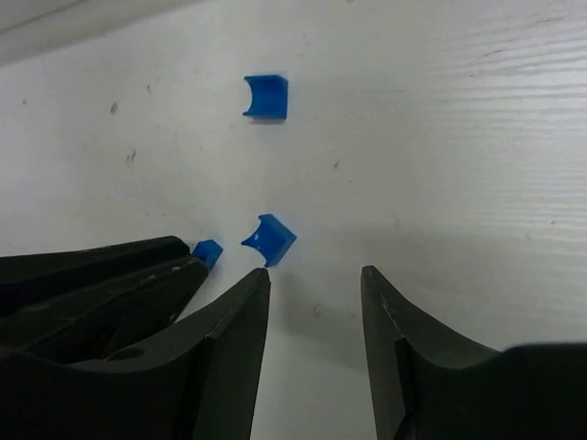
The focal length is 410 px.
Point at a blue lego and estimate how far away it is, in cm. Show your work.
Location: (271, 240)
Edges: (256, 229), (284, 254)
Span in the image = √((284 - 256)² + (254 - 229)²) = 38 px
Actual span ≈ 1.6 cm
Depth = focal length · actual span / span in the image = 410 · 1.6 / 38 = 17.3 cm
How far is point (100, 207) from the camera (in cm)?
21.1
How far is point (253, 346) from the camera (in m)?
0.114
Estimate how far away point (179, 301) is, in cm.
16.5
